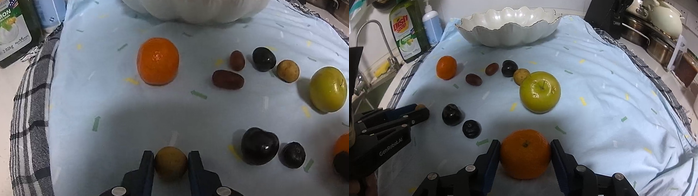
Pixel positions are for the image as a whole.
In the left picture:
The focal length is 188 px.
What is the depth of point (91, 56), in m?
0.212
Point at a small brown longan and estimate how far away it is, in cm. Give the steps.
Position in the image: (170, 163)
Opposite edges: (171, 146), (171, 182)
Size in pixels = 182 - 146 = 36 px
Real size: about 2.4 cm
Depth = focal length * real size / size in pixels = 188 * 2.4 / 36 = 12.5 cm
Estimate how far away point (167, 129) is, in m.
0.149
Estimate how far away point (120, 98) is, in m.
0.169
